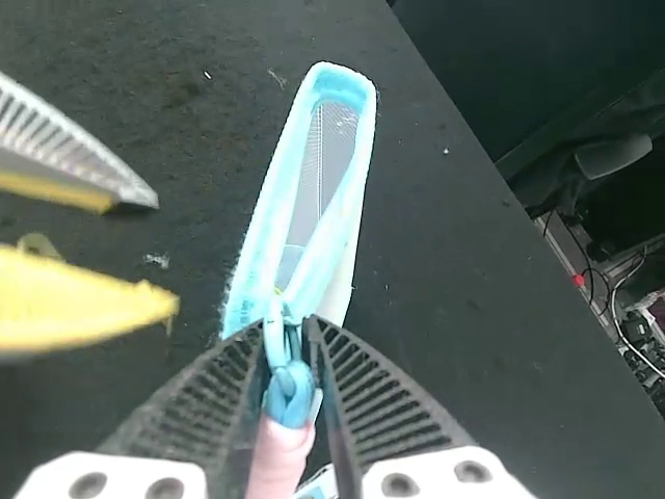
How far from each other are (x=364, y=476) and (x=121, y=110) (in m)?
0.356

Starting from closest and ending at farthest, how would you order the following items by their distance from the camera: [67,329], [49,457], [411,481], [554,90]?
[411,481], [67,329], [49,457], [554,90]

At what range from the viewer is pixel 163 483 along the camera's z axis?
0.073 metres

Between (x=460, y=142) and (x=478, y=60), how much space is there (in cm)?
26.9

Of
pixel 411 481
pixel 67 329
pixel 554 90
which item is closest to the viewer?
pixel 411 481

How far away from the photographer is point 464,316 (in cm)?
40.7

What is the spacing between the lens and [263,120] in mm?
408

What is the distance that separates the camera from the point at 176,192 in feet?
1.156

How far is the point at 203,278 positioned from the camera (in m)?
0.336

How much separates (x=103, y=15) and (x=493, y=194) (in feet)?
1.274

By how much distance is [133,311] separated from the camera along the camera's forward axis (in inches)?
5.58

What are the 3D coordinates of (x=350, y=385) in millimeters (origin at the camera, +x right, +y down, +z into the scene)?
(5, 31, 102)

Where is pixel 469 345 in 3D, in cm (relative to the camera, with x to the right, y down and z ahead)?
(12.0, 8.6, 39.7)

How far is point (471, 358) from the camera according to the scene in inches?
15.46

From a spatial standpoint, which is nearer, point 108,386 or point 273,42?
point 108,386

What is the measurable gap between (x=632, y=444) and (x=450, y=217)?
256mm

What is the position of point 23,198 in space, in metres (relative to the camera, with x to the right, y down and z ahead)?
(-0.200, -0.030, 0.312)

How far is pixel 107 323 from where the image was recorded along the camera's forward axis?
133 mm

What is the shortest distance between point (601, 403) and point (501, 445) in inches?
4.75

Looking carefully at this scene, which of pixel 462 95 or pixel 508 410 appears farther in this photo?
pixel 462 95

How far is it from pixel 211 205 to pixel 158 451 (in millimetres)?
291

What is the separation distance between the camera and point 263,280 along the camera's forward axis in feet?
0.488

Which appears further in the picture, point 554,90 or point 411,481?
point 554,90
